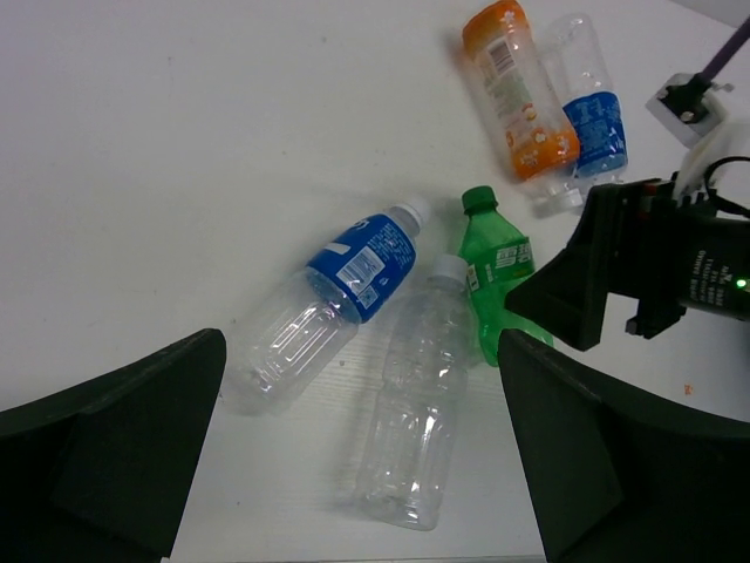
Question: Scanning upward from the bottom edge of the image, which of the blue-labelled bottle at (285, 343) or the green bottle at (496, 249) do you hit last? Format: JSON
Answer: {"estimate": "the green bottle"}

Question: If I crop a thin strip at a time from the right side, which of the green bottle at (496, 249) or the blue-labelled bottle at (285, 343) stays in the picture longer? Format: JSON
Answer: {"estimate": "the blue-labelled bottle"}

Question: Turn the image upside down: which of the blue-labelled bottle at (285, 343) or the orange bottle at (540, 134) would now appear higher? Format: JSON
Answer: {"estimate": "the blue-labelled bottle"}

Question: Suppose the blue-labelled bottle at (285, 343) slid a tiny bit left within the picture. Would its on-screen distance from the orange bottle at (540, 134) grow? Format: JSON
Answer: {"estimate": "yes"}

